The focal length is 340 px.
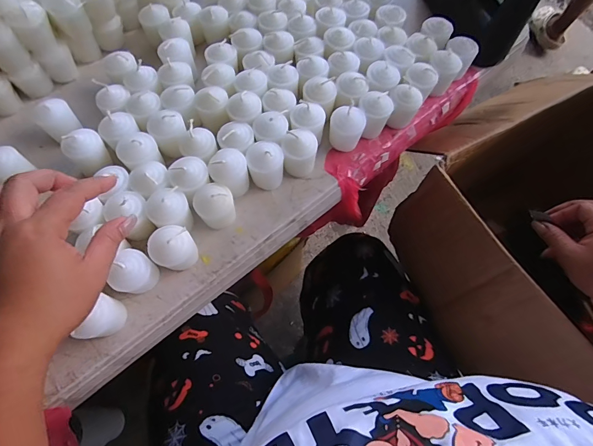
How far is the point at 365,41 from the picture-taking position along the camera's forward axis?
1.331 feet

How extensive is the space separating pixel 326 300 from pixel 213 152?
0.901ft

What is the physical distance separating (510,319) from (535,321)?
2.4 centimetres

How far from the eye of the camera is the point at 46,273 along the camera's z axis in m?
0.210

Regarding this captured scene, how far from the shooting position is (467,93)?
0.451 meters

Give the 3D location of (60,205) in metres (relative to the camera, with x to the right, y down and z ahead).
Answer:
(-0.160, -0.012, 0.229)

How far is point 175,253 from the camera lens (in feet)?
0.989

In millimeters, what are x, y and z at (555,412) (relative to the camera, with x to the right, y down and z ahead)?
(161, 118, 210)

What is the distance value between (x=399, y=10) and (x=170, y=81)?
0.984 ft

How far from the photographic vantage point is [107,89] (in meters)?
0.371

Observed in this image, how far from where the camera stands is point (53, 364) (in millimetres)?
300

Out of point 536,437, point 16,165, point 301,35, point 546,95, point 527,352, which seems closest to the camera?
point 536,437

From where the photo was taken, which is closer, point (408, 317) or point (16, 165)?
point (16, 165)

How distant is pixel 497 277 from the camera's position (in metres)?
0.395

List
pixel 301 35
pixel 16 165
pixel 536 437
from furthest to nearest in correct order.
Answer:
pixel 301 35
pixel 16 165
pixel 536 437

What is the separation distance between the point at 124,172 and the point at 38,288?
161 mm

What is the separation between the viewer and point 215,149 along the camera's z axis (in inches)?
13.85

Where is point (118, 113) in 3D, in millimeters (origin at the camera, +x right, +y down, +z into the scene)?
(-188, -115, 357)

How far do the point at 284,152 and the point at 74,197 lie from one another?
0.191 meters

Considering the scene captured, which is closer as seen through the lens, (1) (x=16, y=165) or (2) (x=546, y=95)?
(1) (x=16, y=165)

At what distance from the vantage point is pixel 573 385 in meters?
0.354

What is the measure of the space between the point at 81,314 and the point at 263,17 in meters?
0.390

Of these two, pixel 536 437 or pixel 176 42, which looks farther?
pixel 176 42
